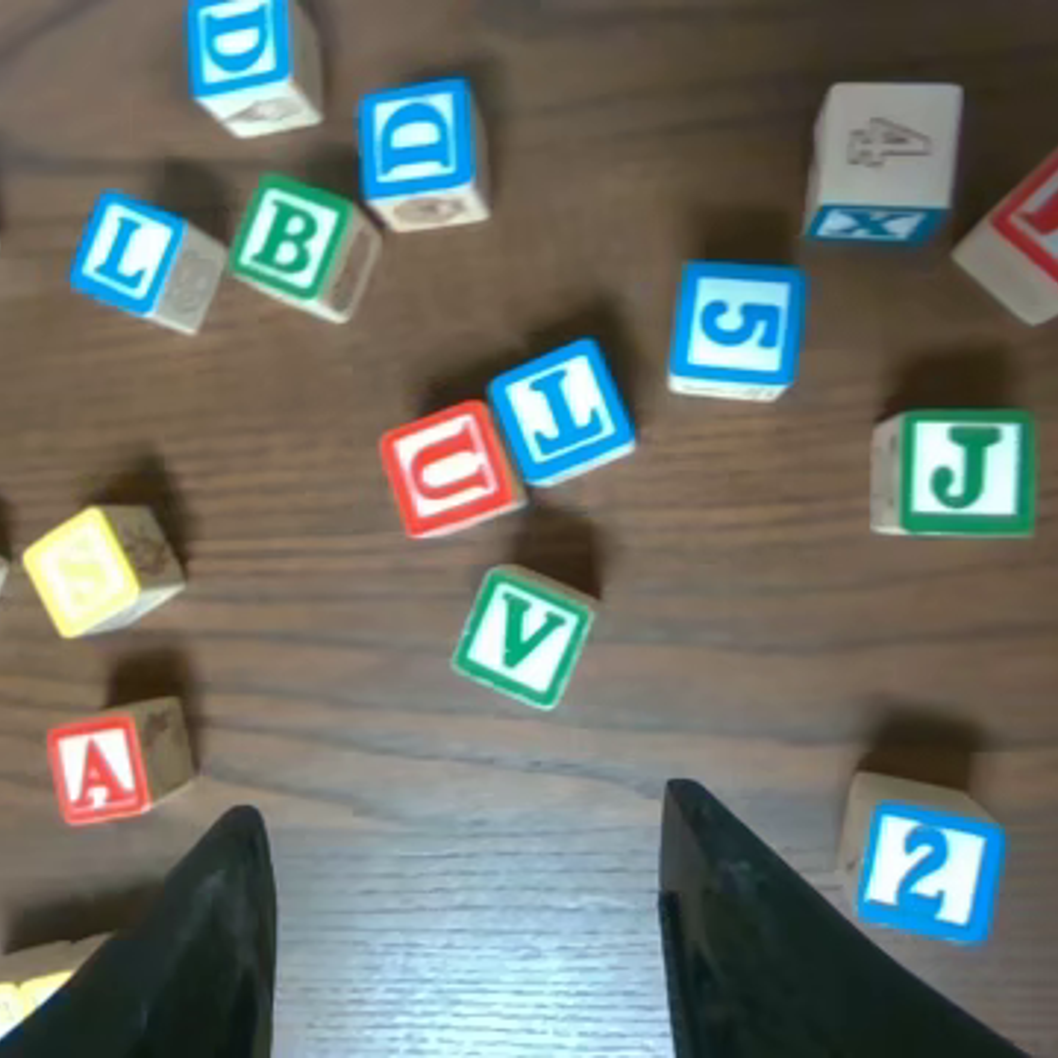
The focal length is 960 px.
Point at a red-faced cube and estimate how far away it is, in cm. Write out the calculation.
Pixel: (456, 486)
Edge pixels: (394, 490), (505, 450)
Size in pixels = sqrt((505 - 394)**2 + (490 - 450)**2) = 118 px
True size ~ 3.2 cm
Depth = focal length * true size / size in pixels = 960 * 3.2 / 118 = 26.0 cm
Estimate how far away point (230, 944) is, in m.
0.082
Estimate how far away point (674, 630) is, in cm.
27.3
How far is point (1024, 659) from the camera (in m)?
0.252
